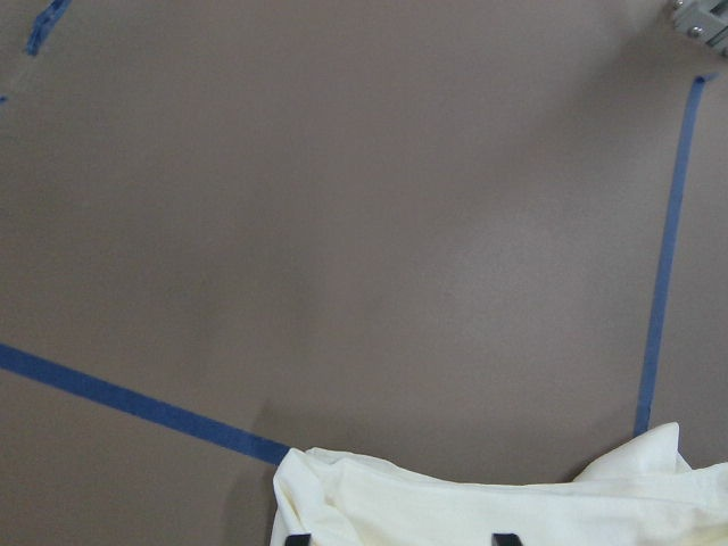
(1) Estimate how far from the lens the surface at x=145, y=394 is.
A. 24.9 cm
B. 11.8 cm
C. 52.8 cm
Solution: A
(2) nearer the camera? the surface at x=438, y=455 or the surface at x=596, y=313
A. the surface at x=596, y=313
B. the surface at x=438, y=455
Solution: B
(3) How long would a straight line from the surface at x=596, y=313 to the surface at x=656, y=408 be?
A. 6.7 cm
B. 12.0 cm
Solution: A
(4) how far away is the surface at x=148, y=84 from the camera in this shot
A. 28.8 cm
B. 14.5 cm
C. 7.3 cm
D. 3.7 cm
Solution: A
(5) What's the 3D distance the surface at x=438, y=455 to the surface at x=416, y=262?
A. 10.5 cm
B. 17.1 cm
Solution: A
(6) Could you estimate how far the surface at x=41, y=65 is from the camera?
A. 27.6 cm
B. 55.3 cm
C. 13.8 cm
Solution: A
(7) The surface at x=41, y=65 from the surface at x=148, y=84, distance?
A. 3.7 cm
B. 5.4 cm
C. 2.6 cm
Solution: B
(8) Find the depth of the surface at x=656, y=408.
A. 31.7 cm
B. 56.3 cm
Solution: A
